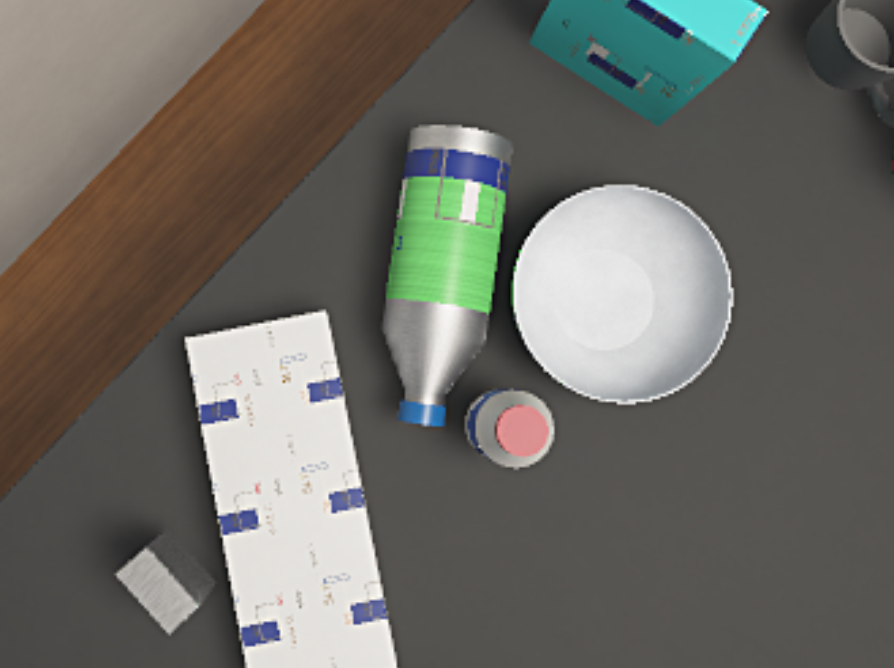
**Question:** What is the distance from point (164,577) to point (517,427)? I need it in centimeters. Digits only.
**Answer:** 23

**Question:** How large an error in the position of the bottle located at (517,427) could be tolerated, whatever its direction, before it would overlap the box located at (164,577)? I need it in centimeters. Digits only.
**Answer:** 19

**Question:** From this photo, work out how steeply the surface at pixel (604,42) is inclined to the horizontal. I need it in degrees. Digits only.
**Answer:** 90

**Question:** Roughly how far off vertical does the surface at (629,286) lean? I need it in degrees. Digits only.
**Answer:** 90

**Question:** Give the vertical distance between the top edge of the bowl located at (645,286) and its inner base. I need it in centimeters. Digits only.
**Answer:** 5

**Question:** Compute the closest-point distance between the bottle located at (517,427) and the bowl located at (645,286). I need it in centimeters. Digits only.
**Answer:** 2

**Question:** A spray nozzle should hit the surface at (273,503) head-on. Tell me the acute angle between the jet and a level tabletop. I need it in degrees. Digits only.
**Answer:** 90

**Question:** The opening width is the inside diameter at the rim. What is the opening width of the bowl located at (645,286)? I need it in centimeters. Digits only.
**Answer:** 14

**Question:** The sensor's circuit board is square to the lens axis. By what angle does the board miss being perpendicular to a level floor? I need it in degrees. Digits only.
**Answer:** 85

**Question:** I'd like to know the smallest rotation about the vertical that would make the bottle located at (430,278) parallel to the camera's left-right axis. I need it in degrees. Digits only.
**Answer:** 82

